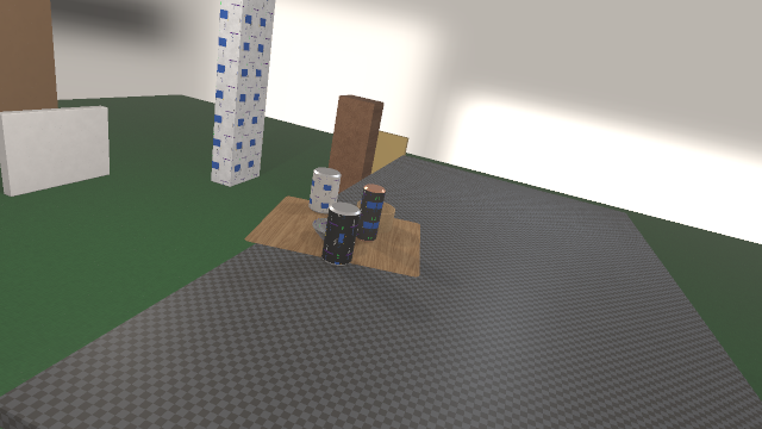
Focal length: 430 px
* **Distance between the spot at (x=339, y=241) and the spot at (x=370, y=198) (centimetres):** 16.4 centimetres
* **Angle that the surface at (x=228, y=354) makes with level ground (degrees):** 0°
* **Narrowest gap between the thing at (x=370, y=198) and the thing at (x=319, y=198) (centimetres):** 12.9 centimetres
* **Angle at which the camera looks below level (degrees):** 20°
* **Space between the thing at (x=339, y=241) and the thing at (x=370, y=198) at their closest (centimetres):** 9.1 centimetres
